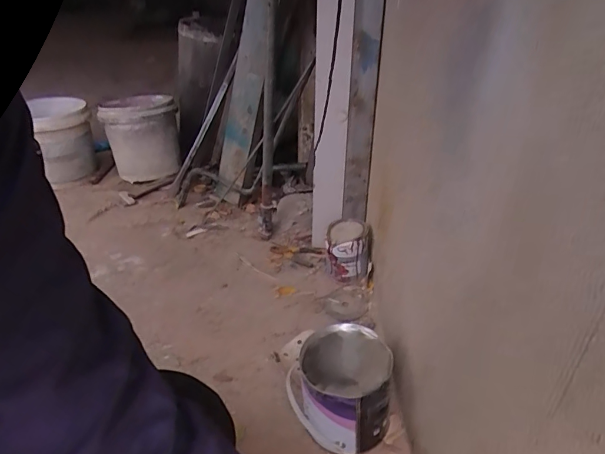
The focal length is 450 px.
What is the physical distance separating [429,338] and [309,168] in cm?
99.3

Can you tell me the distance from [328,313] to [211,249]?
17.32 inches

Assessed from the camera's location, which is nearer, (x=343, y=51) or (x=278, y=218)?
(x=343, y=51)

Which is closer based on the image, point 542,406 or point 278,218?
point 542,406

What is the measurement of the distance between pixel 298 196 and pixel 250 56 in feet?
1.407

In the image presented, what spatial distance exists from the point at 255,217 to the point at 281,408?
2.213 feet

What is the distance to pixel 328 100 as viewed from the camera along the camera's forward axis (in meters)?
1.135

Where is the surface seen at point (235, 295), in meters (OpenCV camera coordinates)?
(-0.167, 0.170, 1.108)

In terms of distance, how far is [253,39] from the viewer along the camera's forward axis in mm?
1206

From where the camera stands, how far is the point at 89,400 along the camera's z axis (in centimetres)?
23.4

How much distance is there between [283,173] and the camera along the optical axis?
164.3cm

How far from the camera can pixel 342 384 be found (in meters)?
0.691

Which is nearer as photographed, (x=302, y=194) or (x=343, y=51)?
(x=343, y=51)

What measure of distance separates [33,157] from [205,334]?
2.657ft

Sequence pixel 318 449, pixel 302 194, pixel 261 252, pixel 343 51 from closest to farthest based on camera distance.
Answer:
pixel 318 449
pixel 343 51
pixel 261 252
pixel 302 194

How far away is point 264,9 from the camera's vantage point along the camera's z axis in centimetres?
110.6

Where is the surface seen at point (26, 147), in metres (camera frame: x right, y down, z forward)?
(-0.138, -0.040, 0.224)

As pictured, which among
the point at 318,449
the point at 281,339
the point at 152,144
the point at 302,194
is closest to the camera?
the point at 318,449

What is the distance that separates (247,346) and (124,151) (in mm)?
1016

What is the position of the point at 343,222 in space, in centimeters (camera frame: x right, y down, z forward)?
(10.3, -1.1, 111.3)

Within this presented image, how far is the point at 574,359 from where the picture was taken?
30.3 centimetres

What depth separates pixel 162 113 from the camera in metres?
1.632

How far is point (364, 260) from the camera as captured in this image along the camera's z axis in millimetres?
1092
